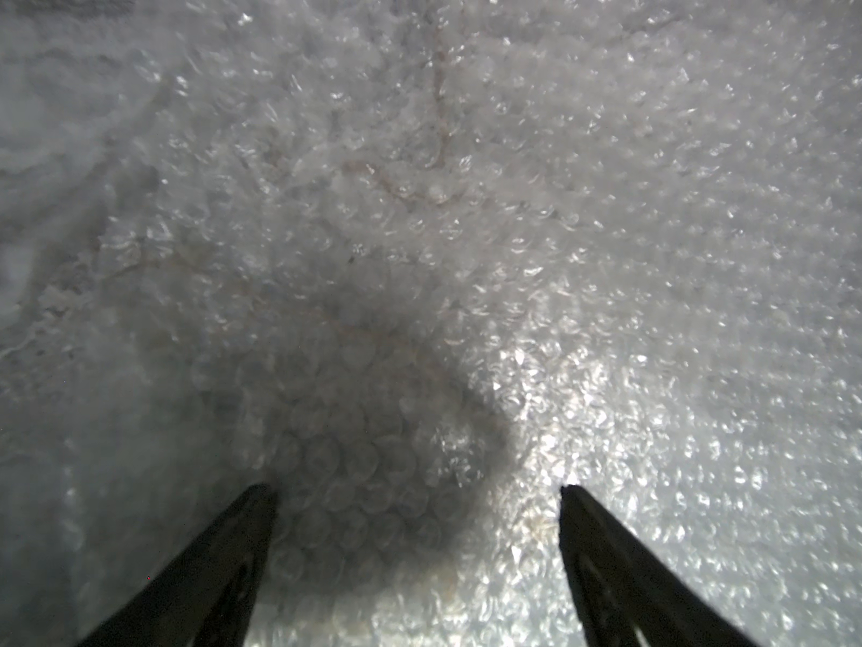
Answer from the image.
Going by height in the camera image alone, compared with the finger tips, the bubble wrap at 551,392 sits higher.
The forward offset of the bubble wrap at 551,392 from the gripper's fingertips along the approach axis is 3 centimeters.
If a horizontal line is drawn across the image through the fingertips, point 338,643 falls below it.
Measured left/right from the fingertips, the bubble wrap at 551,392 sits 4 centimeters right.
